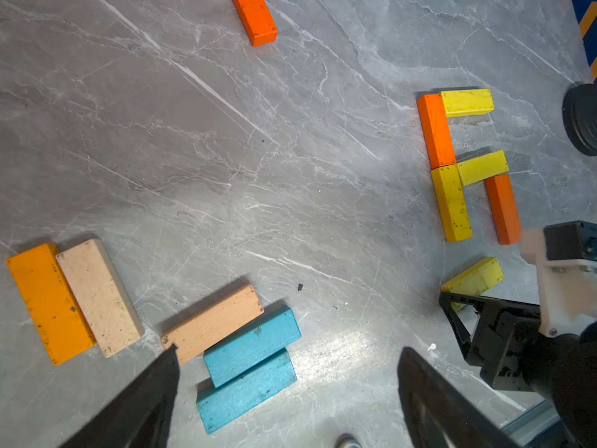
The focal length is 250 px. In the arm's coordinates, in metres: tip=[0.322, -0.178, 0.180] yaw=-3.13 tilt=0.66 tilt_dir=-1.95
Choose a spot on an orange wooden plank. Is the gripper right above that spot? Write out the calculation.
Orange wooden plank: at (63, 329)
Where the gripper would land: (246, 299)
Error right in the picture ≈ -0.143 m
Error up in the picture ≈ -0.014 m
Picture right, in the arm's axes = (cos(yaw), sin(yaw)) = (cos(-3.13), sin(-3.13)) = (-1.000, -0.012)
Picture up, in the arm's axes = (-sin(yaw), cos(yaw)) = (0.012, -1.000)
Move = error right · picture right + error up · picture up = -0.143 · (-1.000, -0.012) + (-0.014) · (0.012, -1.000) = (0.143, 0.016) m
Goal = tip + move = (0.322, -0.178) + (0.143, 0.016) = (0.465, -0.162) m
Length of the move = √(0.143² + 0.016²) = 0.144 m
Lined up (within 0.02 m)? 0.144 ≥ 0.02, so no
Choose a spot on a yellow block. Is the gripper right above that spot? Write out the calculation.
Yellow block: at (446, 178)
Where the gripper would land: (246, 299)
Error right in the picture ≈ 0.250 m
Error up in the picture ≈ 0.129 m
Picture right, in the arm's axes = (cos(yaw), sin(yaw)) = (cos(-3.13), sin(-3.13)) = (-1.000, -0.012)
Picture up, in the arm's axes = (-sin(yaw), cos(yaw)) = (0.012, -1.000)
Move = error right · picture right + error up · picture up = 0.250 · (-1.000, -0.012) + 0.129 · (0.012, -1.000) = (-0.248, -0.132) m
Goal = tip + move = (0.322, -0.178) + (-0.248, -0.132) = (0.074, -0.310) m
Length of the move = √((-0.248)² + (-0.132)²) = 0.281 m
Lined up (within 0.02 m)? 0.281 ≥ 0.02, so no
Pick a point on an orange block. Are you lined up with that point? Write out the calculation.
Orange block: at (431, 109)
Where the gripper would land: (246, 299)
Error right in the picture ≈ 0.232 m
Error up in the picture ≈ 0.213 m
Picture right, in the arm's axes = (cos(yaw), sin(yaw)) = (cos(-3.13), sin(-3.13)) = (-1.000, -0.012)
Picture up, in the arm's axes = (-sin(yaw), cos(yaw)) = (0.012, -1.000)
Move = error right · picture right + error up · picture up = 0.232 · (-1.000, -0.012) + 0.213 · (0.012, -1.000) = (-0.229, -0.216) m
Goal = tip + move = (0.322, -0.178) + (-0.229, -0.216) = (0.093, -0.394) m
Length of the move = √((-0.229)² + (-0.216)²) = 0.315 m
Lined up (within 0.02 m)? 0.315 ≥ 0.02, so no
